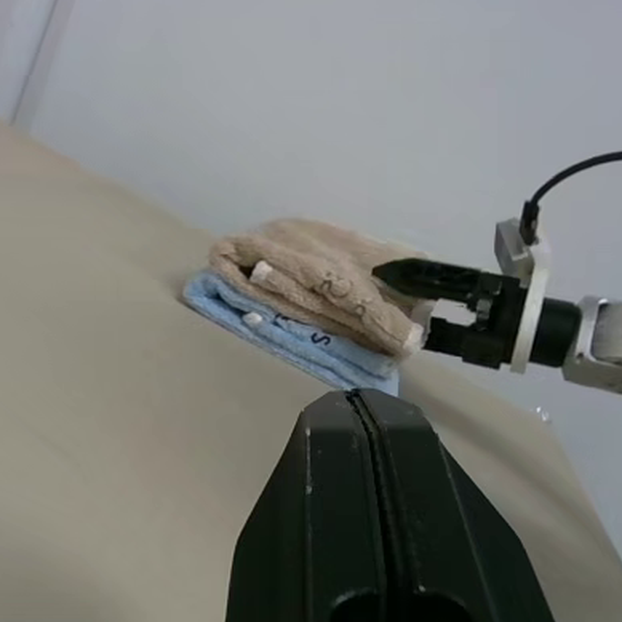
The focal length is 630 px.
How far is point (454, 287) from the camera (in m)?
0.415
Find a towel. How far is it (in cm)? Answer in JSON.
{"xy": [307, 269], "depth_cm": 41.6}
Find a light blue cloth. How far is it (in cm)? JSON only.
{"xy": [346, 365], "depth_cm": 42.2}
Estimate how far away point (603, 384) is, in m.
0.402
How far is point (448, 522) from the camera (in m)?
0.064
